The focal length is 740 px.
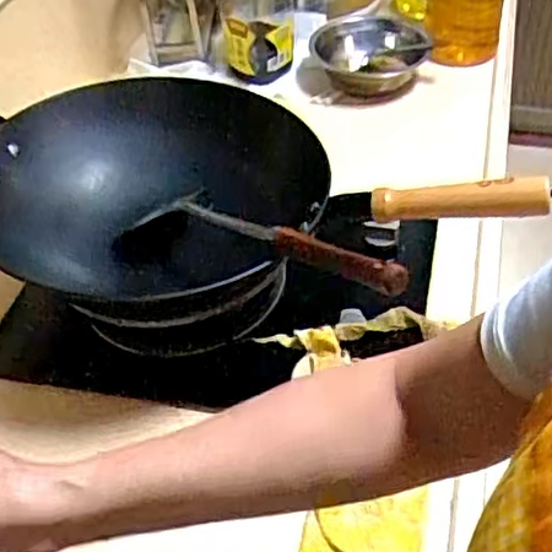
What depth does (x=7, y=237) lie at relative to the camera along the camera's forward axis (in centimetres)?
71.3

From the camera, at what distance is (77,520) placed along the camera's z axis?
1.375ft

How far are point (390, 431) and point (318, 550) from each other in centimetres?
23.8

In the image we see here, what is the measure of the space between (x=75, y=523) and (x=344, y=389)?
0.169 meters

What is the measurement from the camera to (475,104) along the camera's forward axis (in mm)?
1211

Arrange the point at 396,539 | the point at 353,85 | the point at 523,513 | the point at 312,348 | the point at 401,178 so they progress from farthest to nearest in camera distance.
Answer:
the point at 401,178, the point at 353,85, the point at 312,348, the point at 396,539, the point at 523,513

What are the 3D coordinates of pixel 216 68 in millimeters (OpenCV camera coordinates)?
(-94, -329, 1195)

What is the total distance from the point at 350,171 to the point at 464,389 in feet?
2.904

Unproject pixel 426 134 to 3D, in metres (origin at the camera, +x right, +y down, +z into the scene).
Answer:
(0.246, -0.231, 1.209)

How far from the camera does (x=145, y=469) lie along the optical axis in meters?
0.426

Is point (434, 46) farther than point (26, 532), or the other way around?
point (434, 46)

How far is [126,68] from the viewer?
1.253 m

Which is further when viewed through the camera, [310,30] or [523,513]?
[310,30]

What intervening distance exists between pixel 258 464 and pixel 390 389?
87 millimetres

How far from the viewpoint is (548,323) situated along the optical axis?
321 millimetres

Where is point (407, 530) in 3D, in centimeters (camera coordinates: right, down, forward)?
(10.9, 21.0, 60.2)

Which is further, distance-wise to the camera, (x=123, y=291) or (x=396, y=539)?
(x=123, y=291)

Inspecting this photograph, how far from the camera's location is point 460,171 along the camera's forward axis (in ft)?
4.260

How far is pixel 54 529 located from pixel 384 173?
3.117 ft

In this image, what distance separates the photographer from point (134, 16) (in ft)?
4.492

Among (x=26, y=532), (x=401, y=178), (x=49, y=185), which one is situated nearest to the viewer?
(x=26, y=532)

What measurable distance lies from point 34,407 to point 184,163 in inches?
11.41

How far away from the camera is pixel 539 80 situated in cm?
210.3
